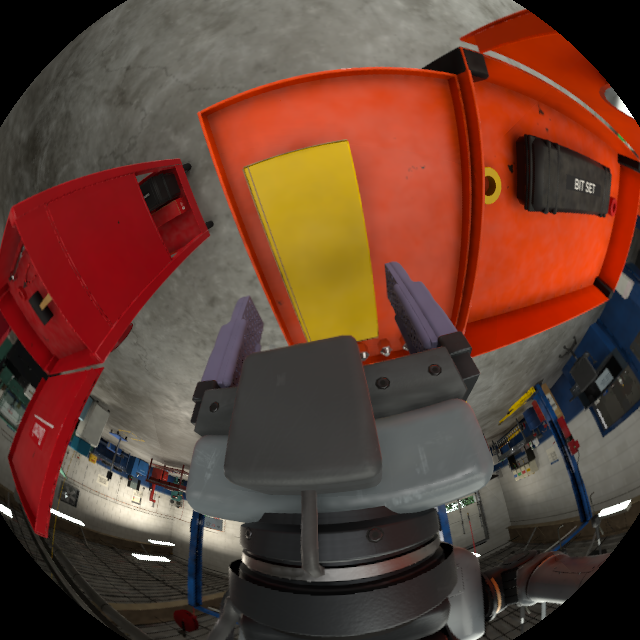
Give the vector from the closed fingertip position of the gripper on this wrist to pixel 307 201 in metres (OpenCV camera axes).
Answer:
(-0.009, -0.072, -0.003)

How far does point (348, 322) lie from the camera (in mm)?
233

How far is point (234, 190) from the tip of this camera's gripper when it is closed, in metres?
0.184

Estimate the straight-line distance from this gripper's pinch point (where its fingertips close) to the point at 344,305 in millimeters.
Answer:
66

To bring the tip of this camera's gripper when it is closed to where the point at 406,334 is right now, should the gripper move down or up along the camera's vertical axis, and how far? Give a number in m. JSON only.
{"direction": "down", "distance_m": 0.026}

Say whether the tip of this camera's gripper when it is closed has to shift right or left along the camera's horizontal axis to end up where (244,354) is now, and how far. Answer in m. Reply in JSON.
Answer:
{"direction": "left", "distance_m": 0.044}

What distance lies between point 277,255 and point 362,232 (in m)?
0.073

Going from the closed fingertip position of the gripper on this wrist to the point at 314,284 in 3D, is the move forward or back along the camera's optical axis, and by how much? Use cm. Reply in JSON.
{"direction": "forward", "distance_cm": 4.5}

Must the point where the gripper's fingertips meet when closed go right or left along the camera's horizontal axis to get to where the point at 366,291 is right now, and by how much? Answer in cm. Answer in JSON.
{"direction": "right", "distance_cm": 4.4}

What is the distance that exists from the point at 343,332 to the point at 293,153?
17.9 cm

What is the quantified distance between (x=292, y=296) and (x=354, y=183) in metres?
0.115

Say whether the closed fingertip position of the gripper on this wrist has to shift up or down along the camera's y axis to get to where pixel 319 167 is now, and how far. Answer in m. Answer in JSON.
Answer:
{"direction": "up", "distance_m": 0.093}

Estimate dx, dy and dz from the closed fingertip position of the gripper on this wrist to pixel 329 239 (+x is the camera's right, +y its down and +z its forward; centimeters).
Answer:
(0.8, -4.8, 1.8)

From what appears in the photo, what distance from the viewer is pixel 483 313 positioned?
0.444 meters

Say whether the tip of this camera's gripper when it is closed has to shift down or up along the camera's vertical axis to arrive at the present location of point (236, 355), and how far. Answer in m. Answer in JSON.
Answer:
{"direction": "down", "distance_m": 0.036}

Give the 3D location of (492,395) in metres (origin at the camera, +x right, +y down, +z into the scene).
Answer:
(2.887, 1.264, 2.846)

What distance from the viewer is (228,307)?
4.993ft

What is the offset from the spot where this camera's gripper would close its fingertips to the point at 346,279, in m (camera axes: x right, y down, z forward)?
(0.024, -0.019, 0.043)

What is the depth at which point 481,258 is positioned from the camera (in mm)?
353

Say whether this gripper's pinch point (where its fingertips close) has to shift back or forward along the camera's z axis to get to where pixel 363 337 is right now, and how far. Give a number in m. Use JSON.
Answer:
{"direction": "forward", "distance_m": 0.091}
